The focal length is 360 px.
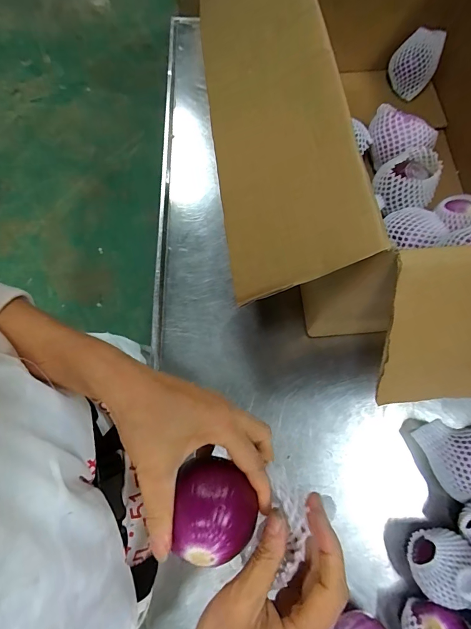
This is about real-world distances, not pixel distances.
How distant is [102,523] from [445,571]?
37.5 cm

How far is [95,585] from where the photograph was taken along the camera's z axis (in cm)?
22.8

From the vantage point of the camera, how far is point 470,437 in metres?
0.451

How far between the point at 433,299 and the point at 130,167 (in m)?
1.562

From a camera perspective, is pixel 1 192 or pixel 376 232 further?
pixel 1 192

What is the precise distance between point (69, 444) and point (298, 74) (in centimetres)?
37.9

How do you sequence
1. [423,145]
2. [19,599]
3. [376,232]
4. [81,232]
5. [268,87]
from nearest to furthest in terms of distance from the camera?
[19,599] < [376,232] < [268,87] < [423,145] < [81,232]

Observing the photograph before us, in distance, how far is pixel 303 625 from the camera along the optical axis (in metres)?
0.204

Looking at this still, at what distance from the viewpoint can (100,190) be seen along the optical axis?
157.9 cm

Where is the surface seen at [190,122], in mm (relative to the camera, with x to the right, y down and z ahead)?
(-80, -339, 637)

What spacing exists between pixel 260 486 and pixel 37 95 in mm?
2209

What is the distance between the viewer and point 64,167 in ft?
5.243

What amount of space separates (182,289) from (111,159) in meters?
1.334

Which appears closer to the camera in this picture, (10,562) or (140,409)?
(10,562)

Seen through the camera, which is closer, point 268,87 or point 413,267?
point 413,267

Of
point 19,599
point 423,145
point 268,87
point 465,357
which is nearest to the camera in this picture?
point 19,599

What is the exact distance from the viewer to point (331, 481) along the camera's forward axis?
47.5cm

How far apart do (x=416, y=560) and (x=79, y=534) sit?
39.5cm

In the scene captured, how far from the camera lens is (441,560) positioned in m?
0.397

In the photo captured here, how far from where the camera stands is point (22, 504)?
0.621 ft

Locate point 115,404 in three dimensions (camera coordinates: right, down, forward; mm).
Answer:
(-80, 60, 240)

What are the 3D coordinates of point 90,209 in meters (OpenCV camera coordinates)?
(-0.623, -0.451, 1.552)

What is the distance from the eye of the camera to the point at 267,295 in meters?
0.335
